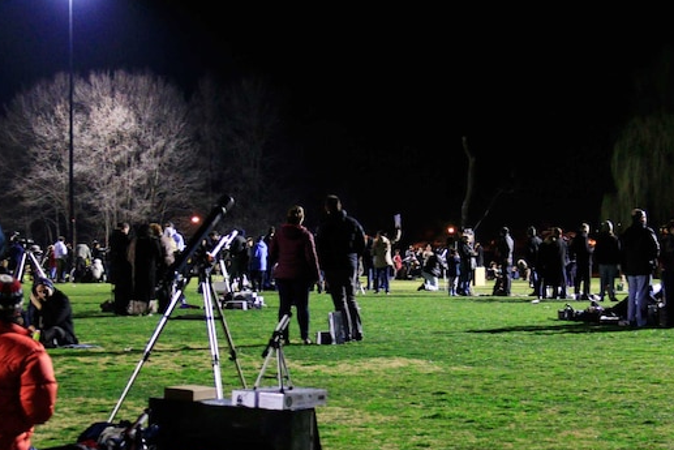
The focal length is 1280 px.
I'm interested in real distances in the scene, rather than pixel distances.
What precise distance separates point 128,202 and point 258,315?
4736 centimetres

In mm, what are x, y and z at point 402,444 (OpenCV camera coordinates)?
(512, 1720, 10031)

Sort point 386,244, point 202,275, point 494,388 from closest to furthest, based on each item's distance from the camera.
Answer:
point 202,275
point 494,388
point 386,244

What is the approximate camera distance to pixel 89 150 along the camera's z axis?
234 feet

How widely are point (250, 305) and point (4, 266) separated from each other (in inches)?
581

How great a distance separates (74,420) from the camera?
36.8ft

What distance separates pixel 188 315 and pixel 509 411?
14.4m

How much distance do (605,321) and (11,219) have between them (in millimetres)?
55499

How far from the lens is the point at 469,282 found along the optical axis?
1533 inches

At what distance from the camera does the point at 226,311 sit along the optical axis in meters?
28.0

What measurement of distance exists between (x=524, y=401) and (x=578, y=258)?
2030 centimetres

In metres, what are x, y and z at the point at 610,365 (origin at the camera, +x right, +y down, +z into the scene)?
(3.48, 1.79, 16.18)

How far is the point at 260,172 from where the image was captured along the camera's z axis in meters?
79.9

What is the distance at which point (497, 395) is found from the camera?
516 inches

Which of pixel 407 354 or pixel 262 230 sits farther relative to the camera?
pixel 262 230

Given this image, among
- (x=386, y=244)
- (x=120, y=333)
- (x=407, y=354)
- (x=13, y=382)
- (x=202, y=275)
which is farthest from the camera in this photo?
(x=386, y=244)

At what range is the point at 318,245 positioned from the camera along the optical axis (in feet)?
61.9

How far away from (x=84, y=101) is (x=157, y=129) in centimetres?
436

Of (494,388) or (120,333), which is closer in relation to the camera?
(494,388)

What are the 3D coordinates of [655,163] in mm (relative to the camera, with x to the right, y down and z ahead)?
(12430, -2394, 49645)

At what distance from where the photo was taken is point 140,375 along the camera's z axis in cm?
1465

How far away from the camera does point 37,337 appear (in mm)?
18702

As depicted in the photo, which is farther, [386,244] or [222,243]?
[386,244]
